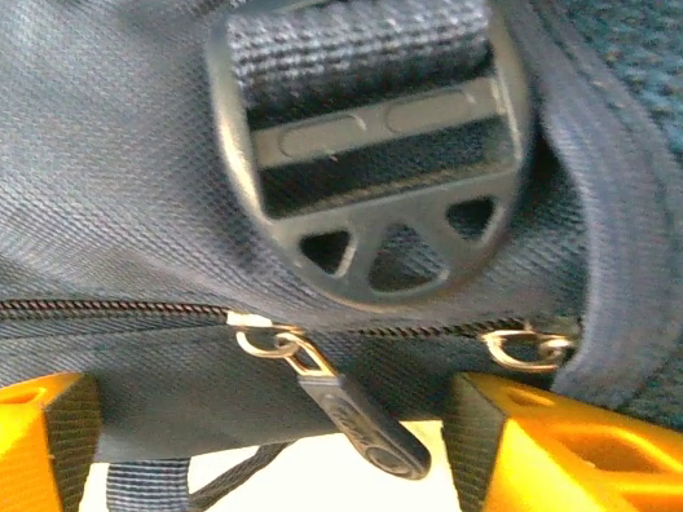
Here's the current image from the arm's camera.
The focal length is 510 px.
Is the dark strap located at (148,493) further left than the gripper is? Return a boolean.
True
